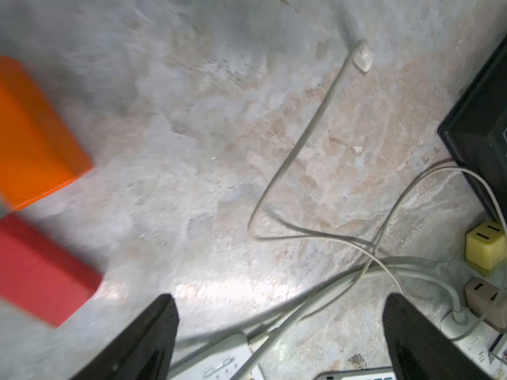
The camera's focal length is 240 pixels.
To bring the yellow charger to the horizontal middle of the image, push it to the left.
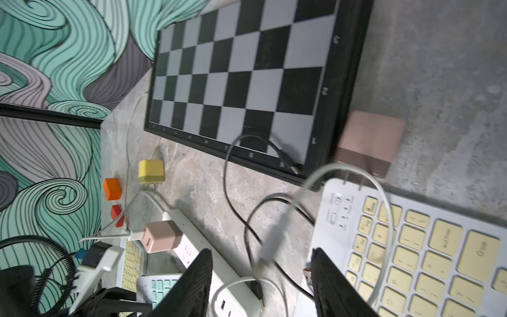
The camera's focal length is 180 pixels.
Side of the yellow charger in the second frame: left.
